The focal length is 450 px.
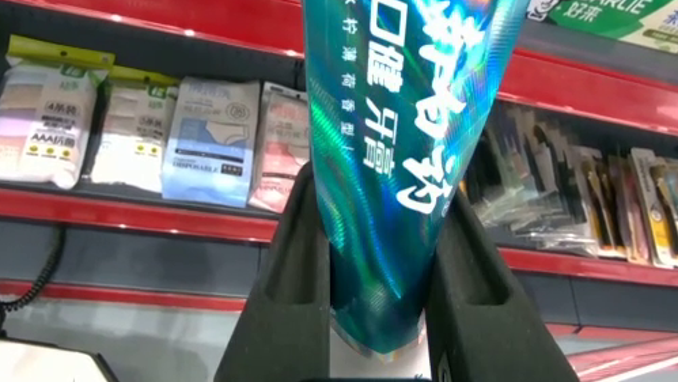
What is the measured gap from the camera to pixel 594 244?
32.08 inches

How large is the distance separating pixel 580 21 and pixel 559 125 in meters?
0.59

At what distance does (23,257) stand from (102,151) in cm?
48.5

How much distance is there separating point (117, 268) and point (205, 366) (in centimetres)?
29.1

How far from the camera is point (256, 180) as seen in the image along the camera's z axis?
25.58 inches

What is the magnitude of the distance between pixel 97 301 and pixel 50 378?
20.0cm

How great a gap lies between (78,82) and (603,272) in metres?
0.98

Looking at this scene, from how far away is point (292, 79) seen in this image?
0.78 m

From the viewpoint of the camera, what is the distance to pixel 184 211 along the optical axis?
63.7 cm

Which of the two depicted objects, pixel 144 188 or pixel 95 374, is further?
pixel 95 374

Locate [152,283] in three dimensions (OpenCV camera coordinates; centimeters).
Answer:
(-41.6, 20.6, 96.6)

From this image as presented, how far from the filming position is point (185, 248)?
1010 millimetres

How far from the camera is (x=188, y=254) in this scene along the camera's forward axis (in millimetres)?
1007

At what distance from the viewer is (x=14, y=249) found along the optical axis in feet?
3.01

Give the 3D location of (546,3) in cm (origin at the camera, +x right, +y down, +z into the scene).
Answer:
(15.9, -14.5, 34.4)

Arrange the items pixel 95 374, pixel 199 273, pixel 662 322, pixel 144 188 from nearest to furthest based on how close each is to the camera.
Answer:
pixel 144 188, pixel 95 374, pixel 199 273, pixel 662 322

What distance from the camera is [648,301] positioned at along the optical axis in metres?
1.32

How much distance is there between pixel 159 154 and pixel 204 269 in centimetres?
43.6

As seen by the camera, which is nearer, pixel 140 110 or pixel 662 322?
pixel 140 110

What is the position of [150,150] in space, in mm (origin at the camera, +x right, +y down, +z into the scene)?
(-279, -58, 639)

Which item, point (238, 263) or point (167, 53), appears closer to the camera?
point (167, 53)

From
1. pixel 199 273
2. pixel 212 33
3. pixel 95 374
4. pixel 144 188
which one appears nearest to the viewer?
pixel 212 33

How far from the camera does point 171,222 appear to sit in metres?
0.65
